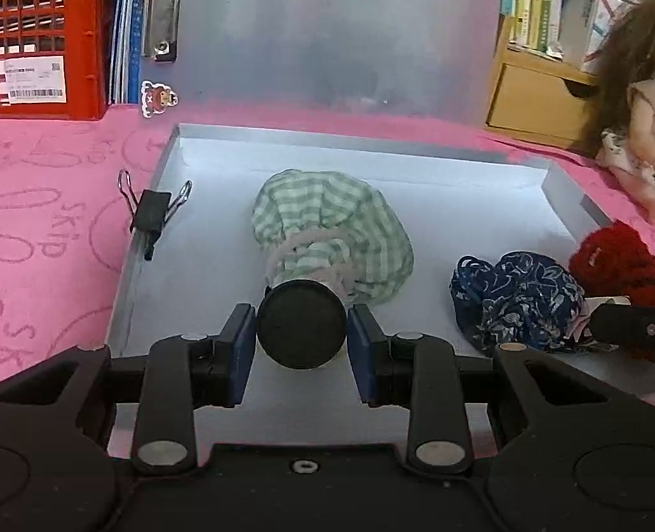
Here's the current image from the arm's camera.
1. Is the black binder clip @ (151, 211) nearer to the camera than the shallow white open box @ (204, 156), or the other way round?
black binder clip
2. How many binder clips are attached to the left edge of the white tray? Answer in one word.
One
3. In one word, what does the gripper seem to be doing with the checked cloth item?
Grasping
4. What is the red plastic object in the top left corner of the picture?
A red plastic basket
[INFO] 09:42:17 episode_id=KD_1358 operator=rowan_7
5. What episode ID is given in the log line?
KD_1358
